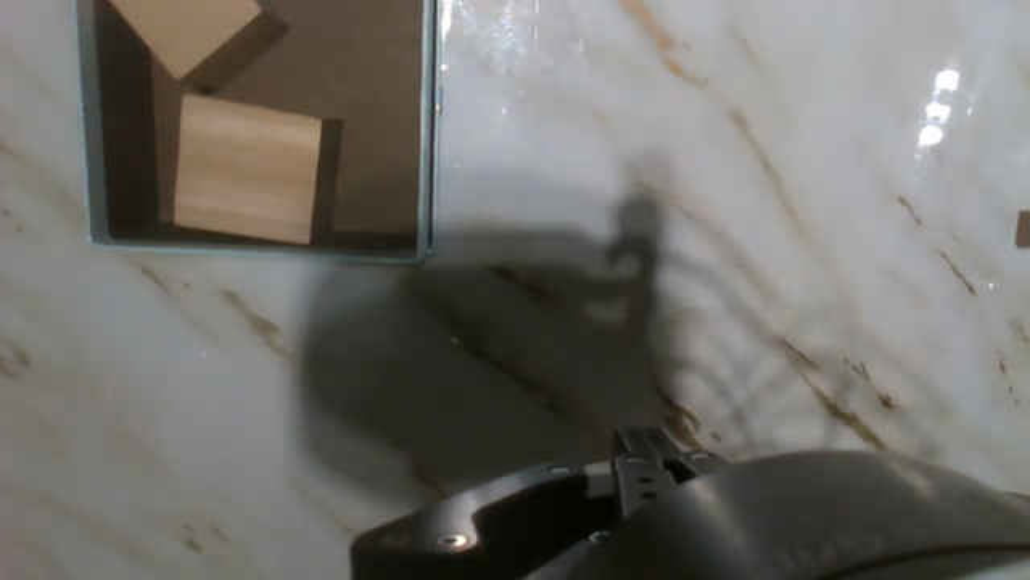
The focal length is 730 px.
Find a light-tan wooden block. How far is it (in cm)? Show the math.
Pixel: (259, 153)
Endpoints: (245, 236), (264, 110)
Size in pixels = sqrt((264 - 245)^2 + (236 - 110)^2) = 127 px
True size ≈ 5.7 cm
Depth = focal length * true size / size in pixels = 730 * 5.7 / 127 = 32.8 cm
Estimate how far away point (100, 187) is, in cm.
32.5
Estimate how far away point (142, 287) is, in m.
0.400
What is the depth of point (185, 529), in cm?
43.6
